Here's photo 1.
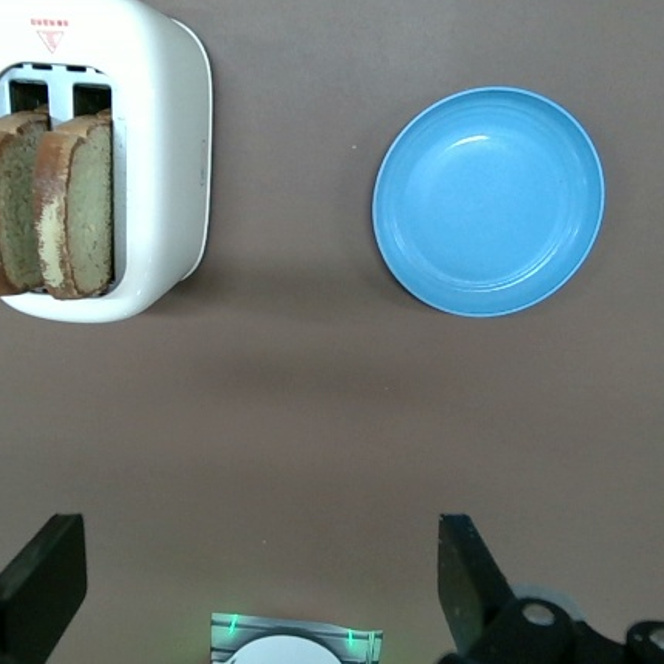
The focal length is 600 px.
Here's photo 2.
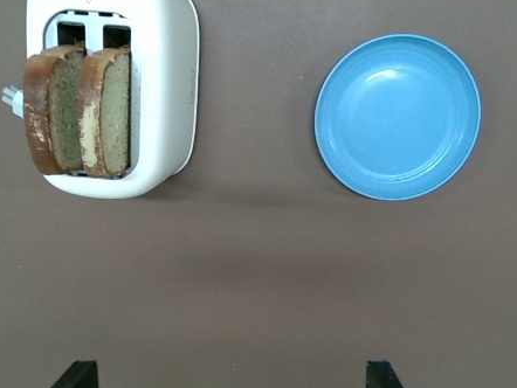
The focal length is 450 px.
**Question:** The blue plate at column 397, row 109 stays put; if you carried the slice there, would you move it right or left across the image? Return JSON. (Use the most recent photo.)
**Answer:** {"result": "right"}

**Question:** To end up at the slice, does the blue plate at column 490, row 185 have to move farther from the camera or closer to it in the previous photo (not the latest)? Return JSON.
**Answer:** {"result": "closer"}

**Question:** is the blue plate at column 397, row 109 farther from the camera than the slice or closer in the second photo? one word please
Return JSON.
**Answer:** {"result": "farther"}

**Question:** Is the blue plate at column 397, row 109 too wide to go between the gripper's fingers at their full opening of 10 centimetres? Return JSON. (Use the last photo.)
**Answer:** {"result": true}

